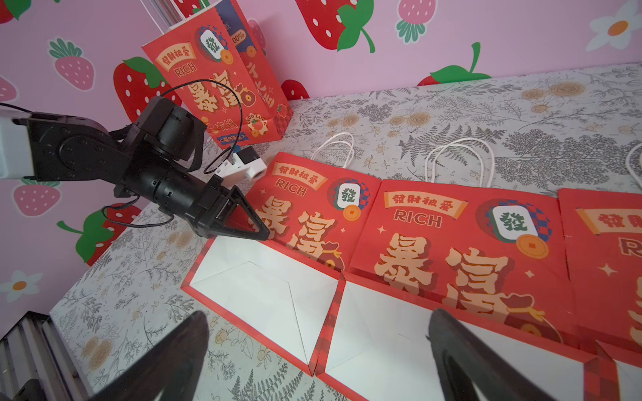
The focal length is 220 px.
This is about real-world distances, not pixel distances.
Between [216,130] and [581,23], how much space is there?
2.404ft

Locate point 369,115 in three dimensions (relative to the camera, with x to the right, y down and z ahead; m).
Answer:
(0.119, -0.172, 0.507)

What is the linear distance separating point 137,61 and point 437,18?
74.2 centimetres

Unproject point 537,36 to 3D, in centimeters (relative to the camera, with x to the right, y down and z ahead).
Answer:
(36.8, -24.9, 37.3)

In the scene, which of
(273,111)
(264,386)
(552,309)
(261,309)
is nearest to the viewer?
(552,309)

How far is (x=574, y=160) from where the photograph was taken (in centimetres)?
28.9

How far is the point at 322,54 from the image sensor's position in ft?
1.82

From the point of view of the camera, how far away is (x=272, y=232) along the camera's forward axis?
0.38m

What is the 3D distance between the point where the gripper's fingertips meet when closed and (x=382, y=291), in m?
0.18

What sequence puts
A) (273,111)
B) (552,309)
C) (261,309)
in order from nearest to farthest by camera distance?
(552,309) < (261,309) < (273,111)

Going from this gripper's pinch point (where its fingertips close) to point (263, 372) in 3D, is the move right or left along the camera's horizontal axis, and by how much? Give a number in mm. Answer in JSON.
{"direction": "left", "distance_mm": 65}

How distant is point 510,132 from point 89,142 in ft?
1.82

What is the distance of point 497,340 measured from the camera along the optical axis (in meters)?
0.20

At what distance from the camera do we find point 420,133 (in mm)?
416

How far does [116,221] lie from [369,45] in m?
0.78

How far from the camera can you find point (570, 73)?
377 mm

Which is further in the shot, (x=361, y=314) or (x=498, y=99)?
(x=498, y=99)

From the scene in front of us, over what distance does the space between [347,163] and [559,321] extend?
1.077ft

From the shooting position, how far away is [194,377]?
0.09m

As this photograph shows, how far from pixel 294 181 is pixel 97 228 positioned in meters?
0.57

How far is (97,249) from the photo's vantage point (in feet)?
1.95

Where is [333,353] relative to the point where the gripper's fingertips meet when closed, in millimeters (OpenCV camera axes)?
(18, 111, 153)

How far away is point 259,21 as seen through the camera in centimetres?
56.8

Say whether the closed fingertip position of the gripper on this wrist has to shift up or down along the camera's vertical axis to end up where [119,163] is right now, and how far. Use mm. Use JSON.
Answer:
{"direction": "up", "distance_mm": 87}

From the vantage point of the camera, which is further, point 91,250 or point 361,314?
point 91,250

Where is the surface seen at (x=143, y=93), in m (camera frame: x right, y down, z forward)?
(-0.490, -0.272, 0.634)

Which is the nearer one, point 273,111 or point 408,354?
point 408,354
